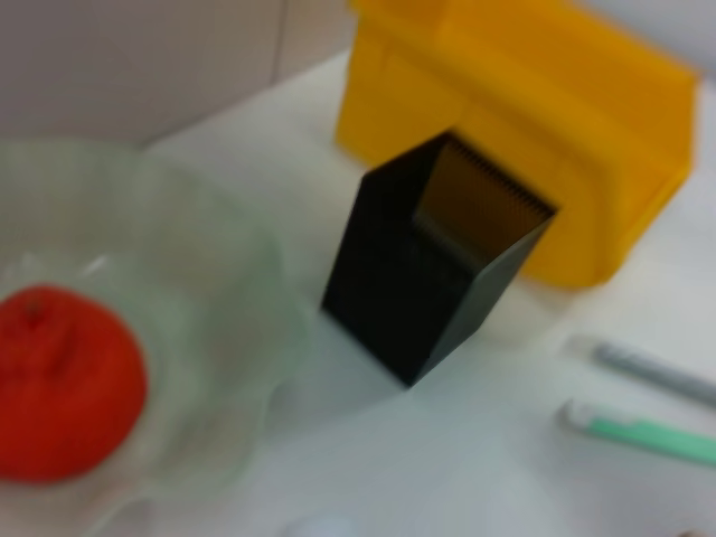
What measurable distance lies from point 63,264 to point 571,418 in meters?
0.291

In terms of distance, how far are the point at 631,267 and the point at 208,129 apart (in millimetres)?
311

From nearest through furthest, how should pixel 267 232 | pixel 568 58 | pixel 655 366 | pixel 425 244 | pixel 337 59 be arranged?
pixel 425 244 → pixel 267 232 → pixel 655 366 → pixel 568 58 → pixel 337 59

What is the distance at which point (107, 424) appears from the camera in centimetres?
30.0

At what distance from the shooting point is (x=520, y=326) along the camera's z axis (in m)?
0.428

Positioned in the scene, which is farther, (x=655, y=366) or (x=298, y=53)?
(x=298, y=53)

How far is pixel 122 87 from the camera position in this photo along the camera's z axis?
0.393m

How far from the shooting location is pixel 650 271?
1.598 ft

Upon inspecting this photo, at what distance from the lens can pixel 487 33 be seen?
49.3 centimetres

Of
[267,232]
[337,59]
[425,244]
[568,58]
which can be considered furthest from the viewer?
[337,59]

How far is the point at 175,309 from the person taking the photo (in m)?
0.371

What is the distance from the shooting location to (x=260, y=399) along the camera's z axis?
295 mm

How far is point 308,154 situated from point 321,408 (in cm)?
19.5

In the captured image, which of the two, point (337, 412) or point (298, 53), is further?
point (298, 53)

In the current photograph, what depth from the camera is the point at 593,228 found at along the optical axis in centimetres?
38.6

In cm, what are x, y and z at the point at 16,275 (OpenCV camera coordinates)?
(-17.5, 0.2, 36.0)

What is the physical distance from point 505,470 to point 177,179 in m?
0.232

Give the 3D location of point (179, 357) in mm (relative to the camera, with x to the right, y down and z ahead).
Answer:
(-89, 45, 357)

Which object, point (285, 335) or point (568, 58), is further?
point (568, 58)

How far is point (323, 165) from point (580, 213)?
0.583 feet

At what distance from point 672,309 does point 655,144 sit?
11.2 cm

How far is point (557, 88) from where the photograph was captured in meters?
0.483

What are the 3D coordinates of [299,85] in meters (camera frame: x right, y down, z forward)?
(-0.039, -0.143, 0.526)
